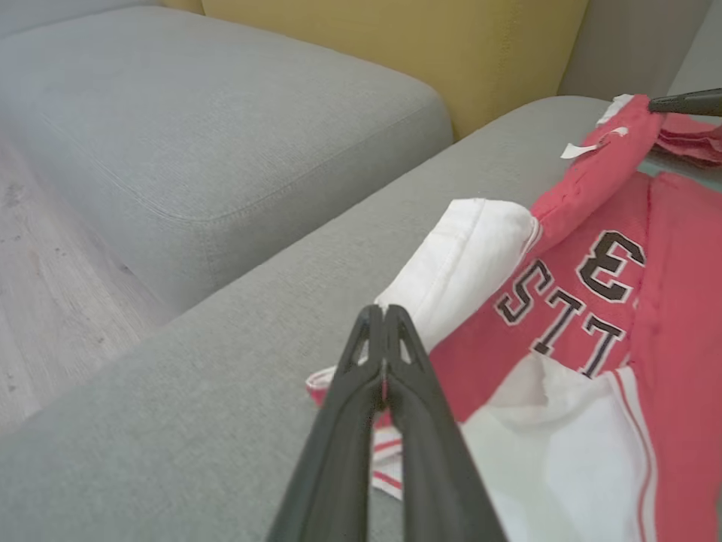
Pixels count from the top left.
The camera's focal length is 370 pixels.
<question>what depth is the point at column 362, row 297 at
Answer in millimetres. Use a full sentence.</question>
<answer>The z-distance from the camera to the point at column 362, row 297 is 283mm.</answer>
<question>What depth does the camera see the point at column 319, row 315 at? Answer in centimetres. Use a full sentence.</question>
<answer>In this image, the depth of the point at column 319, row 315 is roughly 27.8cm.</answer>
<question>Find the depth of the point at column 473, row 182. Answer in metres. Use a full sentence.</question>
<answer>Along the camera's viewing axis, the point at column 473, row 182 is 0.392m out.</answer>
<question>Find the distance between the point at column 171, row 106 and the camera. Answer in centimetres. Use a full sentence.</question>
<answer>The z-distance from the camera to the point at column 171, row 106 is 56.7cm.</answer>
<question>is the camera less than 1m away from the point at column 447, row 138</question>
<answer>Yes.</answer>
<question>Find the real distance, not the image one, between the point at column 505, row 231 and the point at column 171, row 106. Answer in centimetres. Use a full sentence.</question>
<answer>The direct distance between the point at column 505, row 231 and the point at column 171, row 106 works out to 58.1cm.</answer>
